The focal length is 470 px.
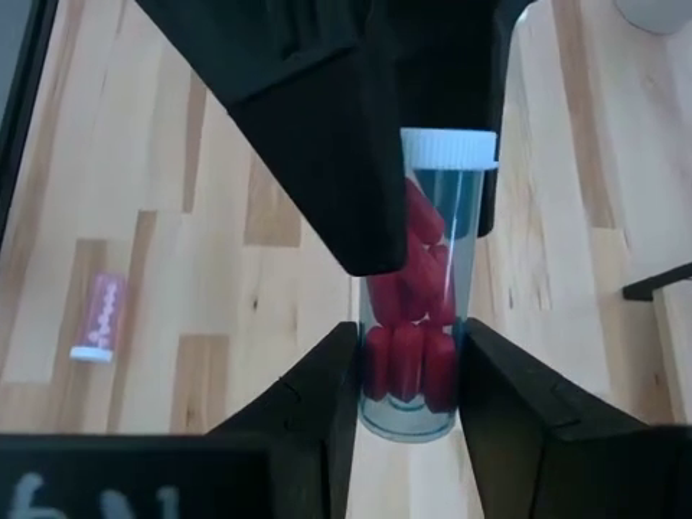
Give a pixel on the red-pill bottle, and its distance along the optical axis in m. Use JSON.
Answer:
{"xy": [423, 289], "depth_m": 0.093}

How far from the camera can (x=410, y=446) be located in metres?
0.355

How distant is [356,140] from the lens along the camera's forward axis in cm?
7.5

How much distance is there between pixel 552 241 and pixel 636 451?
0.414m

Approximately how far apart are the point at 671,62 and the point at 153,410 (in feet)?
2.016

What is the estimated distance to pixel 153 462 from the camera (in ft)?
0.118

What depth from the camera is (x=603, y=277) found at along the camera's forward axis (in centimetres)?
41.4

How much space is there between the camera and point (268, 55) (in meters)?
0.075

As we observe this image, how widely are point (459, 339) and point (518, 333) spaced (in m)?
0.323

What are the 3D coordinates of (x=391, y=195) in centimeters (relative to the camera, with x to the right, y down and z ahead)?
(0.8, -1.1, 7.8)

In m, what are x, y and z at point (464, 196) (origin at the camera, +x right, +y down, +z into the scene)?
(0.023, -0.012, 0.091)

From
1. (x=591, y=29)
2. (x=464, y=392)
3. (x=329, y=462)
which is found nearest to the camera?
(x=329, y=462)

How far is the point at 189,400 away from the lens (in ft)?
1.145

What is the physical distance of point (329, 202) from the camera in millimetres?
82

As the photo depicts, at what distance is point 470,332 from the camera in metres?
0.096

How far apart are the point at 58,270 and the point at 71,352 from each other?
0.245 feet

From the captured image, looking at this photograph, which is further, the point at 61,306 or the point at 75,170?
the point at 75,170

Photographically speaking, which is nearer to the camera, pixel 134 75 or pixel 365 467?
pixel 365 467
